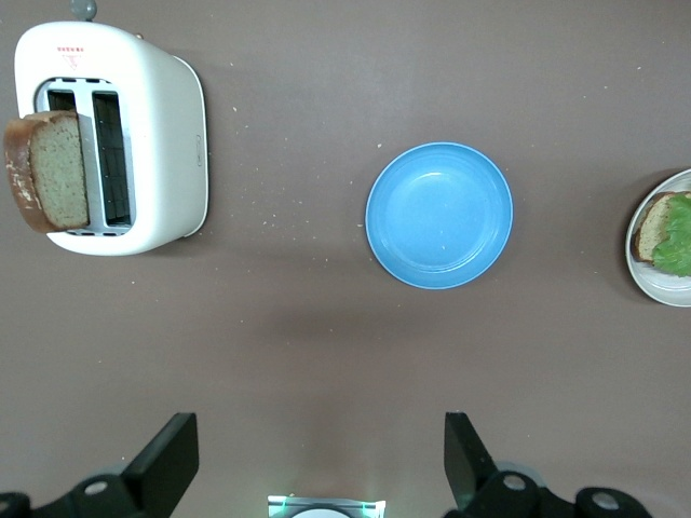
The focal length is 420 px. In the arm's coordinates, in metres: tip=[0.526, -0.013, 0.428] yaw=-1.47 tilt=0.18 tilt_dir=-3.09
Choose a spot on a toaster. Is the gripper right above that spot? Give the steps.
Toaster: pixel (135, 96)
Where the gripper would land: (343, 225)
Gap right in the picture ≈ -0.190 m
Gap up in the picture ≈ 0.157 m
Picture right, in the arm's axes = (cos(yaw), sin(yaw)) = (cos(-1.47), sin(-1.47)) = (0.101, -0.995)
Picture up, in the arm's axes = (-sin(yaw), cos(yaw)) = (0.995, 0.101)
Move = gap right × picture right + gap up × picture up = -0.190 × (0.101, -0.995) + 0.157 × (0.995, 0.101) = (0.137, 0.205) m
New position = tip + move = (0.526, -0.013) + (0.137, 0.205) = (0.663, 0.192) m
Length of the move = √(0.137² + 0.205²) = 0.247 m
Lined up (within 0.02 m)? 0.247 ≥ 0.02, so no
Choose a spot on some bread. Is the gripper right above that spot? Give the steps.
Bread: pixel (44, 162)
Where the gripper would land: (343, 225)
Gap right in the picture ≈ -0.250 m
Gap up in the picture ≈ 0.099 m
Picture right, in the arm's axes = (cos(yaw), sin(yaw)) = (cos(-1.47), sin(-1.47)) = (0.101, -0.995)
Picture up, in the arm's axes = (-sin(yaw), cos(yaw)) = (0.995, 0.101)
Move = gap right × picture right + gap up × picture up = -0.250 × (0.101, -0.995) + 0.099 × (0.995, 0.101) = (0.073, 0.259) m
New position = tip + move = (0.526, -0.013) + (0.073, 0.259) = (0.599, 0.246) m
Length of the move = √(0.073² + 0.259²) = 0.269 m
Lined up (within 0.02 m)? 0.269 ≥ 0.02, so no
